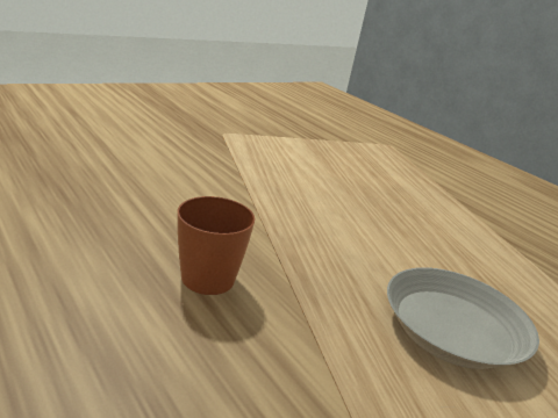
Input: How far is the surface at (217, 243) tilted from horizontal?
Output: 85 deg
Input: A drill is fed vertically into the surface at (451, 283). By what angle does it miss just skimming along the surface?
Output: 38 deg
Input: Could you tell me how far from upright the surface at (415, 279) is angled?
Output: 38 deg
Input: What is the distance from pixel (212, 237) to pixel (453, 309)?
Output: 18 cm
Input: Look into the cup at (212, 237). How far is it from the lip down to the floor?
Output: 4 cm
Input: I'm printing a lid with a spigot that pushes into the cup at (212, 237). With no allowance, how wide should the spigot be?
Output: 5 cm
